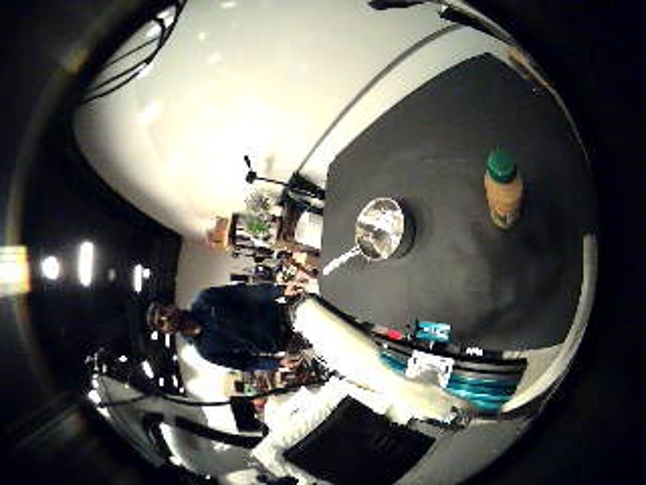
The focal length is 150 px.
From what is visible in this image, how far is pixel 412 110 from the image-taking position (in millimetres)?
449

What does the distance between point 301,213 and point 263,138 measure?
0.917 meters

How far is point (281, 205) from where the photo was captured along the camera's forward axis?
5.626ft

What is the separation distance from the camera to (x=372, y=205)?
48.5 cm

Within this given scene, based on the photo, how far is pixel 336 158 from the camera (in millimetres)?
976

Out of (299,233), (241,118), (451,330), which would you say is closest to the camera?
(451,330)

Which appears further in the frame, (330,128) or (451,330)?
(330,128)

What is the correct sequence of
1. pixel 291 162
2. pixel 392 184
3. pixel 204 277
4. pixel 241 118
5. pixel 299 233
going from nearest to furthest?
1. pixel 392 184
2. pixel 241 118
3. pixel 291 162
4. pixel 299 233
5. pixel 204 277

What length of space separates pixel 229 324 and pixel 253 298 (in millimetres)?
242

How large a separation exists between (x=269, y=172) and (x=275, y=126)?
0.497 m

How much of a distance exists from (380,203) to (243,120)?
3.022ft

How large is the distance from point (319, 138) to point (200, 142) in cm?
89.7

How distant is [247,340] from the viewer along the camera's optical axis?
2.761ft

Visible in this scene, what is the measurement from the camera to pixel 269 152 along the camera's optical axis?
1001 millimetres

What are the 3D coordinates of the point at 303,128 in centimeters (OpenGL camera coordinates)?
(-11.2, 64.8, -79.2)

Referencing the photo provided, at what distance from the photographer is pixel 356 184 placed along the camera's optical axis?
0.713 m

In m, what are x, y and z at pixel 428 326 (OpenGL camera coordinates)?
(0.265, -0.219, -0.308)

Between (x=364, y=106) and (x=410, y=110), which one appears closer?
(x=410, y=110)

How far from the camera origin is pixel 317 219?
1.422 metres

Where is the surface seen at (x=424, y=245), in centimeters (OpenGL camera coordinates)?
(27.5, -1.8, -37.5)

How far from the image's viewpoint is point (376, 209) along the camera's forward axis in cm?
49.6

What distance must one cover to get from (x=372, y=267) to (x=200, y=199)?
2.310m

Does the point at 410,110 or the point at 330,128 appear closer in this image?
the point at 410,110
